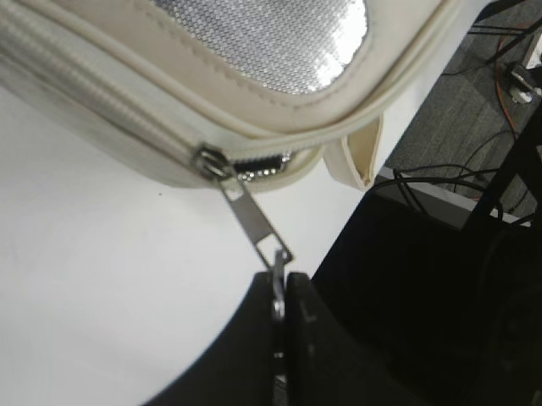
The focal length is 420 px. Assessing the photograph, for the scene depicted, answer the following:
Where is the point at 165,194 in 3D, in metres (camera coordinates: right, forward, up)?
(-0.061, 0.240, -0.003)

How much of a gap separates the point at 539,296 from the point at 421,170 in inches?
29.16

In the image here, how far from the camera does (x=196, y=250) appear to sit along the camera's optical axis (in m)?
0.250

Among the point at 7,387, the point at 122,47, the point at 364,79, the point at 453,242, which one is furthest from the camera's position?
the point at 453,242

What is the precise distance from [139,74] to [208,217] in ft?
0.524

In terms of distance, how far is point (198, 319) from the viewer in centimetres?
25.2

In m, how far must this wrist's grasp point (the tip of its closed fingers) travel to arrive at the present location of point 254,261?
0.145

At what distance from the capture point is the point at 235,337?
8.4cm

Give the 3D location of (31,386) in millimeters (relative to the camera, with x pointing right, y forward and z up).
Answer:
(-125, 219, -104)

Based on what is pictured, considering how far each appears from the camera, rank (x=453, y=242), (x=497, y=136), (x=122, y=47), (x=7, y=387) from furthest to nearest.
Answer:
(x=497, y=136)
(x=453, y=242)
(x=7, y=387)
(x=122, y=47)

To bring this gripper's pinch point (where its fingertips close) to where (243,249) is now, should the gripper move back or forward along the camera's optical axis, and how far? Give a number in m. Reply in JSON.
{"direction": "forward", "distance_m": 0.141}

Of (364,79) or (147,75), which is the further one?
(364,79)

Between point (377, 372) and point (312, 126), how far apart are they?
6.6cm

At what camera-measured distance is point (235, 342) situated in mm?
81

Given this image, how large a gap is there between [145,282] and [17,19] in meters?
0.175

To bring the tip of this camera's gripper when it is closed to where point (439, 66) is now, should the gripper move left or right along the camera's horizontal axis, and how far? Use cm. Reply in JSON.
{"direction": "right", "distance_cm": 12.2}

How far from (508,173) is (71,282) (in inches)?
17.02

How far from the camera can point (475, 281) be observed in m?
0.461

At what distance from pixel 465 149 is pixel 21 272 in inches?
46.30

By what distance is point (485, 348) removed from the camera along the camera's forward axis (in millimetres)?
420

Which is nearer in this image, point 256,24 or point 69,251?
point 256,24

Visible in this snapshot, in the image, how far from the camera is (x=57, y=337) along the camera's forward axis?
8.78 inches

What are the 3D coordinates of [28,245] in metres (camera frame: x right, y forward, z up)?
(-0.125, 0.216, -0.029)

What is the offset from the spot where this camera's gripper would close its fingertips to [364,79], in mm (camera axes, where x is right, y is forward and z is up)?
(25, 3, 68)

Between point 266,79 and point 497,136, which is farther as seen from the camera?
point 497,136

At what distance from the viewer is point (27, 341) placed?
0.218m

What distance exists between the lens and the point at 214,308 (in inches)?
10.06
